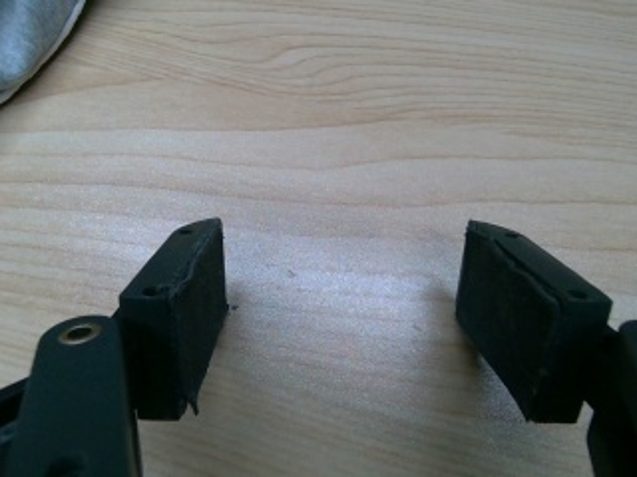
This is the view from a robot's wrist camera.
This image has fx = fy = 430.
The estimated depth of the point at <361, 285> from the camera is 11.0 cm.
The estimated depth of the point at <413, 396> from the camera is 9.7 cm.
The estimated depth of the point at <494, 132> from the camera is 13.6 cm.
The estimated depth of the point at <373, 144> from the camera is 13.3 cm.
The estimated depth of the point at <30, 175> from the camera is 12.4 cm.
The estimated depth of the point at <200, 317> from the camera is 7.7 cm.
